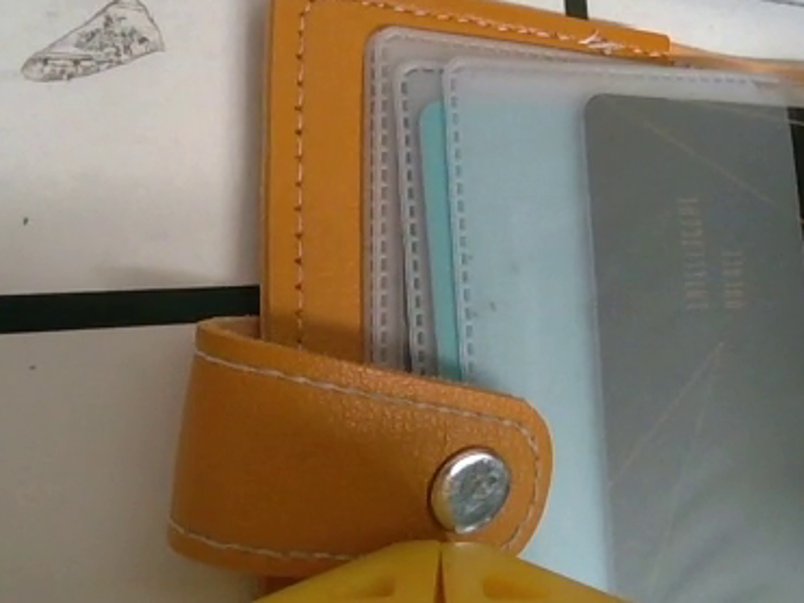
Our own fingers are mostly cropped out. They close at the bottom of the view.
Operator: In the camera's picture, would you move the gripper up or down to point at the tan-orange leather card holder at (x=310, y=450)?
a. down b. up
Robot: b.
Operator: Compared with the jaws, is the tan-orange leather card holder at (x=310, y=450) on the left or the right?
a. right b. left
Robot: b.
